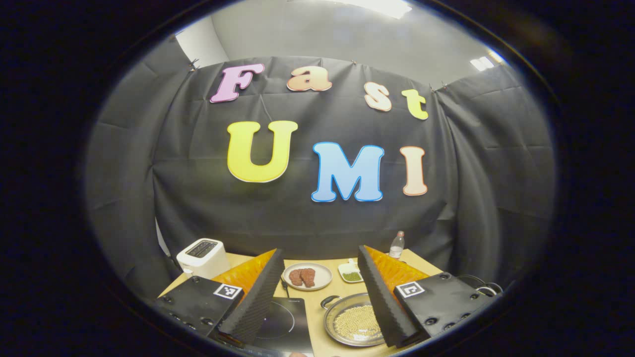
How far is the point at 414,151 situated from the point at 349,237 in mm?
694

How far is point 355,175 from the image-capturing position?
30.92 inches

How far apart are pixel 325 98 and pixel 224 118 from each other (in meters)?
0.586

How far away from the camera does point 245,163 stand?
708mm

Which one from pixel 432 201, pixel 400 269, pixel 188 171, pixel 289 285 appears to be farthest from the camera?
pixel 432 201

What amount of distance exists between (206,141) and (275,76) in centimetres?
63.1

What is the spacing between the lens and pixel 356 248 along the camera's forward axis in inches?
30.44

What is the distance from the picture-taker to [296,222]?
74.6cm

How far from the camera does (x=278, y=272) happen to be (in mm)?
118

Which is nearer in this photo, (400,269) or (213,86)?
(400,269)

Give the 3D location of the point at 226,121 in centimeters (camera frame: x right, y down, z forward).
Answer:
(-49.5, -36.7, 70.7)

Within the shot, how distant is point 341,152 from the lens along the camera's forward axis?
784 mm

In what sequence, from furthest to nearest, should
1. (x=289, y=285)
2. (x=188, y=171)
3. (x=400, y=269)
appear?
1. (x=188, y=171)
2. (x=289, y=285)
3. (x=400, y=269)

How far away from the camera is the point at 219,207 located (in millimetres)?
684

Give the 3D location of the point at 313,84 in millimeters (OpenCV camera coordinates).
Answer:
(-27, -680, 821)

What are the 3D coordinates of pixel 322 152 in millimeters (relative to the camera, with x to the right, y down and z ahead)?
(25, -157, 772)

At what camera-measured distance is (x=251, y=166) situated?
713 millimetres

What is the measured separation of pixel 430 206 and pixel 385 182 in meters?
0.395

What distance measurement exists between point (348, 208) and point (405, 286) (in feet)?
2.380

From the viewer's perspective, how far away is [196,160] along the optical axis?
0.658 m

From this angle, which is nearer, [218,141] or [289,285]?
[289,285]

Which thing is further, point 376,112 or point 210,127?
point 376,112

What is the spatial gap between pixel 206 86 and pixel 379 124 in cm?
118.6
